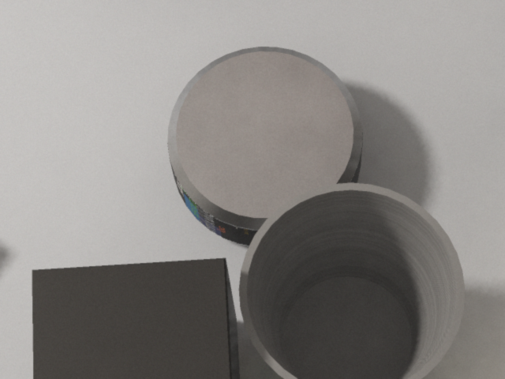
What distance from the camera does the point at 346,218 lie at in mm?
693

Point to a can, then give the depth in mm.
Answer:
(260, 137), 733 mm

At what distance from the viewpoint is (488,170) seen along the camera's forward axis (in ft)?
2.500

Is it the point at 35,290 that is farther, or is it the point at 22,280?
the point at 22,280

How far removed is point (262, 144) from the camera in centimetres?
73.2

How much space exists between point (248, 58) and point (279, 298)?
0.108 metres

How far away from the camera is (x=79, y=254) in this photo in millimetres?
756

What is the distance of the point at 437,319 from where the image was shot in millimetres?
686

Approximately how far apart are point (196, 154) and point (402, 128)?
0.101 metres

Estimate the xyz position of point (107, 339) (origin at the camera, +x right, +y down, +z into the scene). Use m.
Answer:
(-0.055, 0.057, 0.641)

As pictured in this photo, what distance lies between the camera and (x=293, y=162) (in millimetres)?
729

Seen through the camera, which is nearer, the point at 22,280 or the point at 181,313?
the point at 181,313

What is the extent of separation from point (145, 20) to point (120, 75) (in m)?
0.029

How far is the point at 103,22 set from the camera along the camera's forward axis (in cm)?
79.1

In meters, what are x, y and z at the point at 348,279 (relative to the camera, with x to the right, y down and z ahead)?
(0.042, 0.040, 0.744)

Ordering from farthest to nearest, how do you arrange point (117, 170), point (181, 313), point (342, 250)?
1. point (117, 170)
2. point (342, 250)
3. point (181, 313)

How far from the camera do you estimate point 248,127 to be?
735 millimetres

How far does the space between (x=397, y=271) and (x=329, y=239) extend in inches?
1.34
